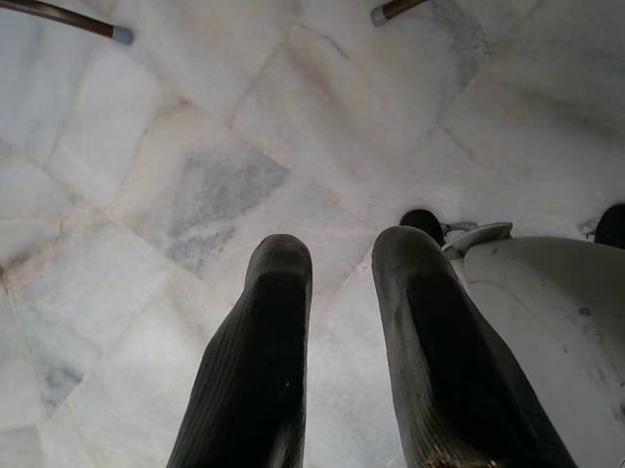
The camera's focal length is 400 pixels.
The distance from the camera to the spot at (19, 145) is 747 millimeters.
The z-distance from the camera to the pale marble floor at (196, 146) is 695 millimeters.
In this photo, of the spot at (381, 138) and the spot at (110, 357), the more distant one is the spot at (110, 357).
